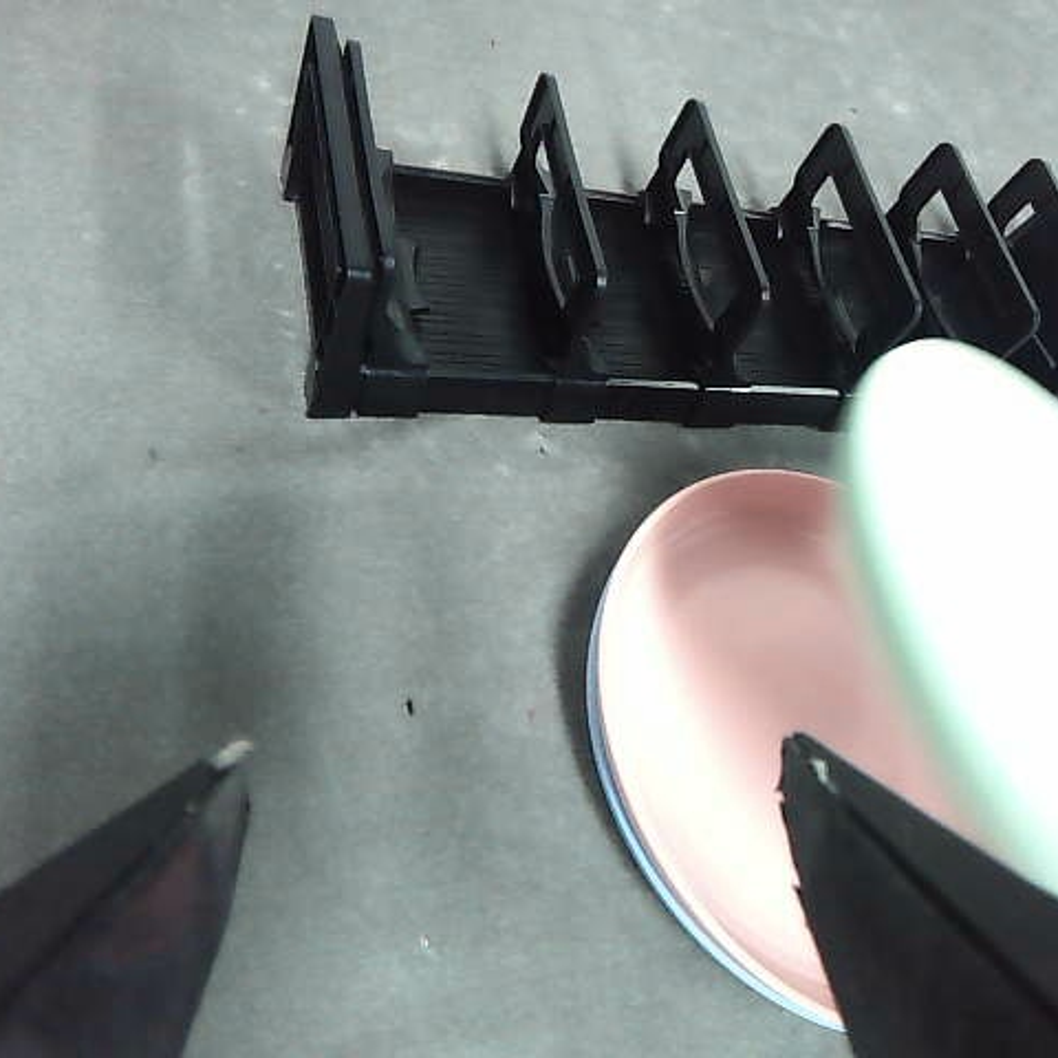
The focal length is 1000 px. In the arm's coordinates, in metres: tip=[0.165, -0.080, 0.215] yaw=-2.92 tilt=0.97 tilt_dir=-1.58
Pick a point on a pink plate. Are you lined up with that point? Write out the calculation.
Pink plate: at (721, 706)
Where the gripper would land if lowered straight down: (300, 1000)
Gap right in the image ≈ 0.142 m
Gap up in the image ≈ 0.103 m
Image right, in the arm's axes = (cos(yaw), sin(yaw)) = (cos(-2.92), sin(-2.92)) = (-0.976, -0.220)
Image up, in the arm's axes = (-sin(yaw), cos(yaw)) = (0.220, -0.976)
Move = gap right * image right + gap up * image up = 0.142 * (-0.976, -0.220) + 0.103 * (0.220, -0.976) = (-0.116, -0.132) m
New position = tip + move = (0.165, -0.080) + (-0.116, -0.132) = (0.049, -0.212) m
Distance to move = sqrt((-0.116)^2 + (-0.132)^2) = 0.176 m
Lined up (within 0.02 m)? 0.176 >= 0.02, so no
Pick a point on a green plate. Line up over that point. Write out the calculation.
Green plate: at (1030, 640)
Where the gripper would land if lowered straight down: (300, 1000)
Gap right in the image ≈ 0.187 m
Gap up in the image ≈ 0.089 m
Image right, in the arm's axes = (cos(yaw), sin(yaw)) = (cos(-2.92), sin(-2.92)) = (-0.976, -0.220)
Image up, in the arm's axes = (-sin(yaw), cos(yaw)) = (0.220, -0.976)
Move = gap right * image right + gap up * image up = 0.187 * (-0.976, -0.220) + 0.089 * (0.220, -0.976) = (-0.163, -0.128) m
New position = tip + move = (0.165, -0.080) + (-0.163, -0.128) = (0.002, -0.208) m
Distance to move = sqrt((-0.163)^2 + (-0.128)^2) = 0.207 m
Lined up before moving (within 0.02 m)? 0.207 >= 0.02, so no
